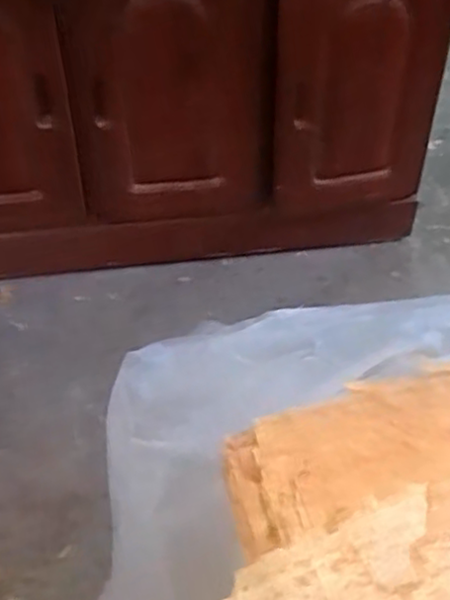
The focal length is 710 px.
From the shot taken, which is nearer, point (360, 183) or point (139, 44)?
point (139, 44)

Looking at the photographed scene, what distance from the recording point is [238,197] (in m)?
1.332

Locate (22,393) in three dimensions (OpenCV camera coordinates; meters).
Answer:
(-0.332, 0.152, 1.232)

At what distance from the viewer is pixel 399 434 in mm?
529

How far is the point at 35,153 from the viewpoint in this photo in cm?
120.5

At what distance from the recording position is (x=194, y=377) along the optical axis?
0.659 metres

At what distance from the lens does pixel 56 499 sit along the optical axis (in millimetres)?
1079

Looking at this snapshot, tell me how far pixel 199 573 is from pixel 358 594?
0.639 feet

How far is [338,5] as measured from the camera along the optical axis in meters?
1.030

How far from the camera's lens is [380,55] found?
1099 mm

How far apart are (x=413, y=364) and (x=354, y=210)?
80.1cm

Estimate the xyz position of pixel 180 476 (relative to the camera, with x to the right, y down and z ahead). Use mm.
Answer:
(-35, 146, 613)

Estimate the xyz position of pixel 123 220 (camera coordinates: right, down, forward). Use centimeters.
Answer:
(-18.6, -14.9, 132.7)

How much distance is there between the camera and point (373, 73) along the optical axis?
112.0 cm

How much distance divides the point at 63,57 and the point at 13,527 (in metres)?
0.683

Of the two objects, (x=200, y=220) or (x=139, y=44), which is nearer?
(x=139, y=44)

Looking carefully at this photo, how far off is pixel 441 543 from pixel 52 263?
1.047 m

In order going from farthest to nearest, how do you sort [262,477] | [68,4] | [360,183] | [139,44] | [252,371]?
[360,183] → [139,44] → [68,4] → [252,371] → [262,477]

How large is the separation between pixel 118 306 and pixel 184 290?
0.129m

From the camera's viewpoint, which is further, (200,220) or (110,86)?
(200,220)

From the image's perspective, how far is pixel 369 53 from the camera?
1094mm

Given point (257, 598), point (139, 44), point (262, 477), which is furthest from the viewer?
point (139, 44)

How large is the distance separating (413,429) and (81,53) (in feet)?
2.706
